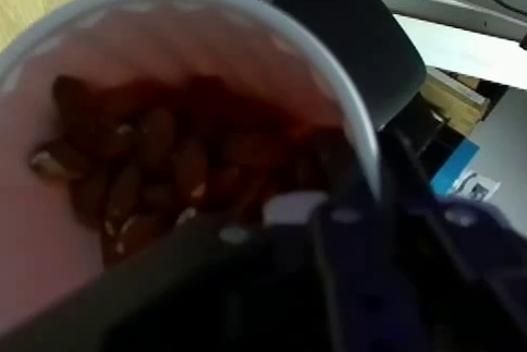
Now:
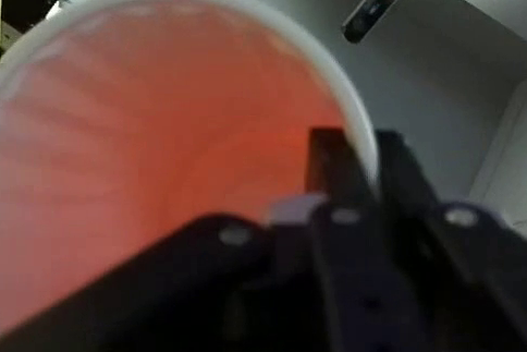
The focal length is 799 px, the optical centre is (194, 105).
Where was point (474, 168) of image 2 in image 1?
out of view
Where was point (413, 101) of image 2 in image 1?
out of view
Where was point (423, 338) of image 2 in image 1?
on the gripper
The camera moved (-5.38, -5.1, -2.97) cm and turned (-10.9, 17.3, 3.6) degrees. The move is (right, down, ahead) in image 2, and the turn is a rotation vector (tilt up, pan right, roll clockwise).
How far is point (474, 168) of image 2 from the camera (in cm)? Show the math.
Same point in image 1: out of view, so can't triangulate
Depth by eye ≈ 491.9 cm
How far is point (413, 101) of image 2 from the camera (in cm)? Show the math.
Same point in image 1: out of view, so can't triangulate
Depth by eye ≈ 488.2 cm
